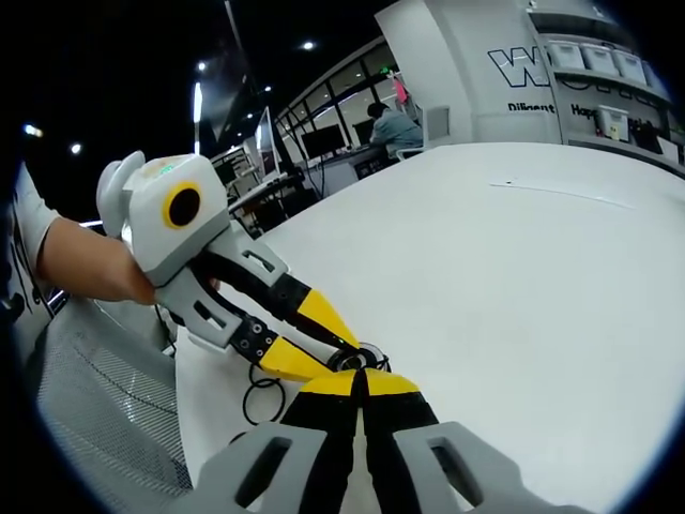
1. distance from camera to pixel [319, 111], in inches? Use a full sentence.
The distance from the camera to pixel [319, 111] is 142.1 inches.
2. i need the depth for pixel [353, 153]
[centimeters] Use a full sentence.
Measured from the camera, pixel [353, 153] is 199.8 centimeters away.
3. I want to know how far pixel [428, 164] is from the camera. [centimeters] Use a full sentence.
The estimated depth of pixel [428, 164] from the camera is 62.4 centimeters.
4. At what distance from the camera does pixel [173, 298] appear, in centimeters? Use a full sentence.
Pixel [173, 298] lies at roughly 10.7 centimeters from the camera.
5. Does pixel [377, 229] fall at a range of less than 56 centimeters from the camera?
yes
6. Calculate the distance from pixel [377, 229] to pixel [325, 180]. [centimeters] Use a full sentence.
The distance from pixel [377, 229] to pixel [325, 180] is 209.7 centimeters.
